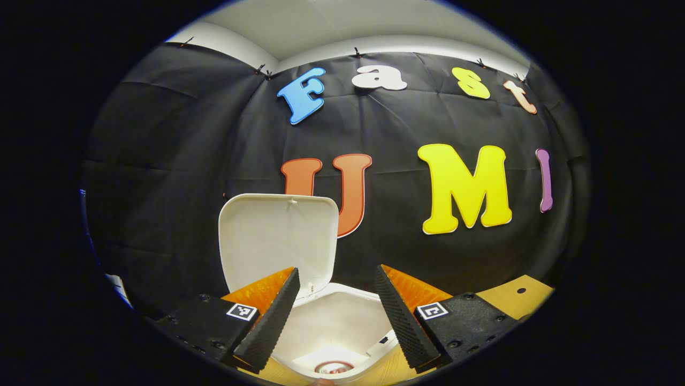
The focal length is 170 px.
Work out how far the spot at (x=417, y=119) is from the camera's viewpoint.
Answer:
~18.7 in.
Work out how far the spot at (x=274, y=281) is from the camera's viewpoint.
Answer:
~4.4 in.
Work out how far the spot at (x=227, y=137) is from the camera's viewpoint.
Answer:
~21.5 in.
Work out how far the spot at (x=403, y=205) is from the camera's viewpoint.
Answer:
~18.1 in.
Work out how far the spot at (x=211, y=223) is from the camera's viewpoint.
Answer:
~18.6 in.
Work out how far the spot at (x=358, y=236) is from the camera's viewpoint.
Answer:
~18.6 in.
